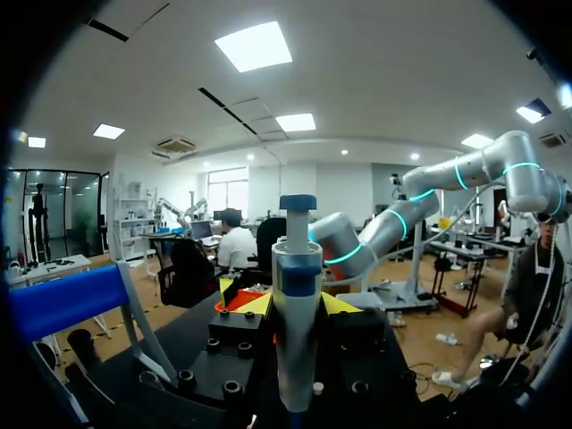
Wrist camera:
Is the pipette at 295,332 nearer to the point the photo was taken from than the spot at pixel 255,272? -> yes
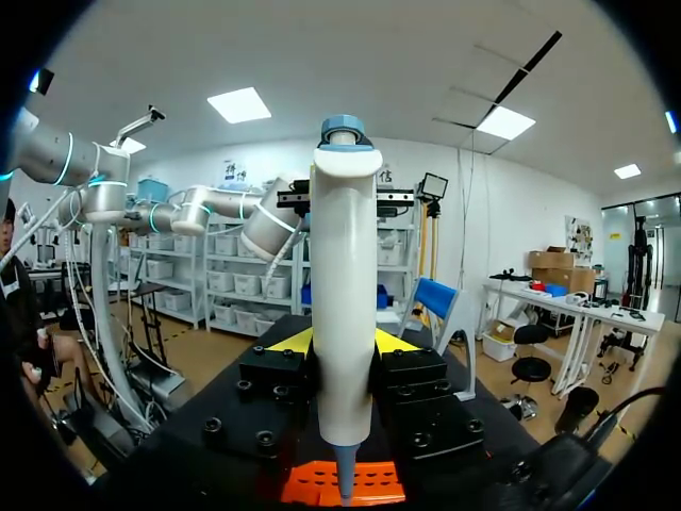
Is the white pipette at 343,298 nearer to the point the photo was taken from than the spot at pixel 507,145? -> yes
